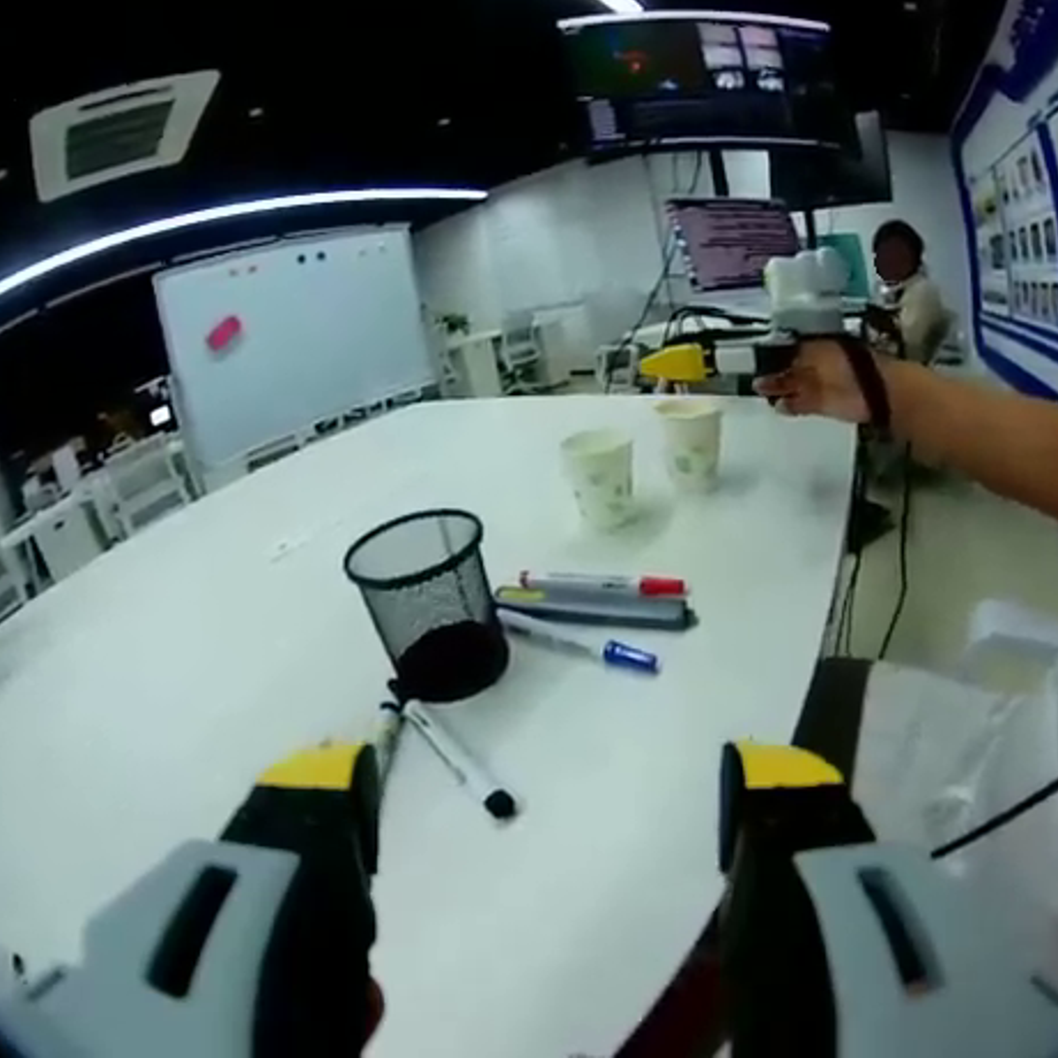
- the paper cup near (601, 454) span: 97 millimetres
- the paper cup near (601, 454) measured width: 57 millimetres
- farther from camera (the blue-capped marker near (615, 654) vs the red-capped marker near (539, 580)): The red-capped marker
